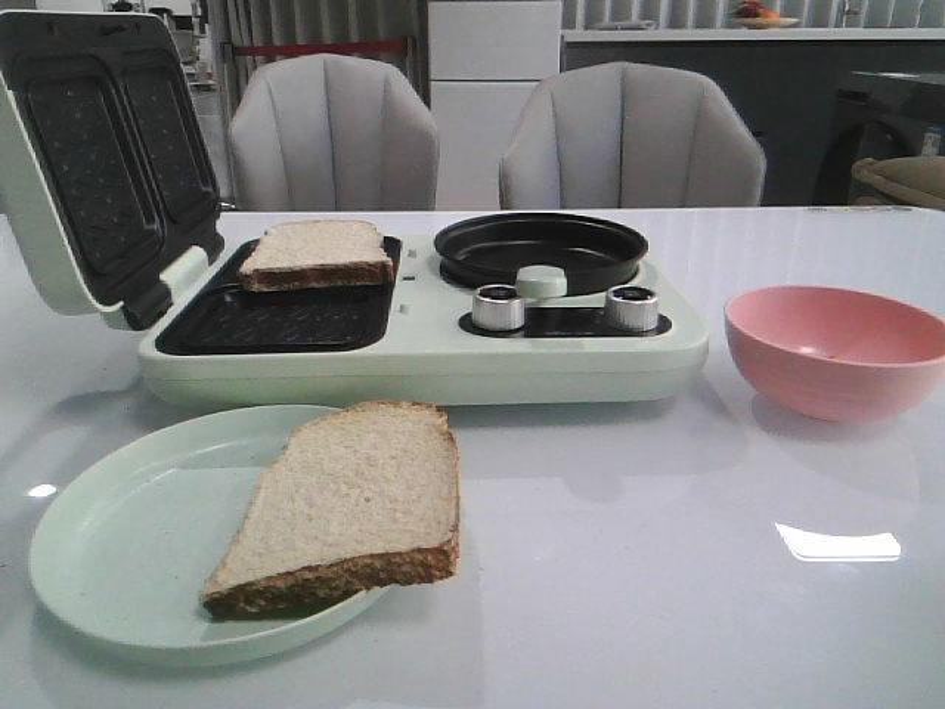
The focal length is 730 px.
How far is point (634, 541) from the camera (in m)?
0.364
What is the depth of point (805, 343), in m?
0.524
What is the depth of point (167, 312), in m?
0.482
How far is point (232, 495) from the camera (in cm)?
38.5
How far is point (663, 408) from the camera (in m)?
0.487
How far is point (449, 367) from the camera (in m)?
0.427
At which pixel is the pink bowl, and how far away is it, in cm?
(824, 352), 51.9 cm
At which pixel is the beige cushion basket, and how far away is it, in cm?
(919, 179), 155.9 cm
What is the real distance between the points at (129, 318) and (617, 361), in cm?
30.0
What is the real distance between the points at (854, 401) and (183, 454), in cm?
38.4
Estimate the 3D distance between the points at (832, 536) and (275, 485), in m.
0.281
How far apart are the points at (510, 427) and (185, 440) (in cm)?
19.6
